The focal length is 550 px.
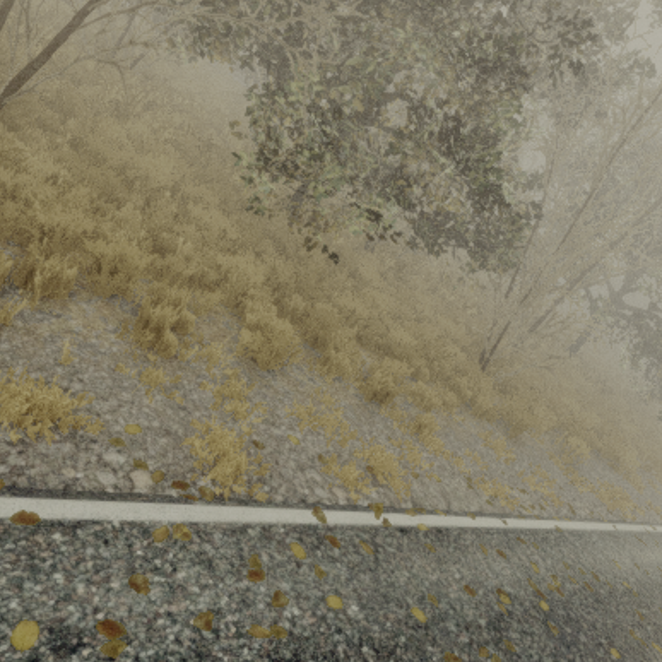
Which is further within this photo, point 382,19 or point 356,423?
point 382,19

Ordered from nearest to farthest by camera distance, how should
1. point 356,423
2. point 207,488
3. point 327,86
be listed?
1. point 207,488
2. point 356,423
3. point 327,86

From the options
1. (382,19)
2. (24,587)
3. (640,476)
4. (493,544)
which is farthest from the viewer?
(640,476)

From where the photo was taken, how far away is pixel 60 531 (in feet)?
11.5

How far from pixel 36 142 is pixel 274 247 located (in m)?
3.92

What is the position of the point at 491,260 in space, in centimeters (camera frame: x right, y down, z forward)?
(384, -164, 1252)

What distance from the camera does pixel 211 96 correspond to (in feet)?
61.0

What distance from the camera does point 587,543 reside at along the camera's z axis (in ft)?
25.3

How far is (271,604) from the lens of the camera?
3809mm

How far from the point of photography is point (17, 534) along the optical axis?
3.36 meters

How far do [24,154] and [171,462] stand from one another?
5083mm

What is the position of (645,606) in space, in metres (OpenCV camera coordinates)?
(4.39, 3.85, 6.99)

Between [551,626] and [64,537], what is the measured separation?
4628 millimetres

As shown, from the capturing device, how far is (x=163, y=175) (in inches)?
376

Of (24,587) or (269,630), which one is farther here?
(269,630)

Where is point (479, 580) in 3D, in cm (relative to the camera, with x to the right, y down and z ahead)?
(153, 255, 536)

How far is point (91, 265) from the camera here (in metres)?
6.17

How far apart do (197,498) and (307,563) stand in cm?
98

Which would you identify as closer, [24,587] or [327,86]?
[24,587]

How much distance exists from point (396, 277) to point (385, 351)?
4.55m

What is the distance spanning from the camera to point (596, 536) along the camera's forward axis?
26.7ft

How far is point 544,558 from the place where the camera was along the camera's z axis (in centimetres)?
655

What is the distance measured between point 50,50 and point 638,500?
45.3 feet
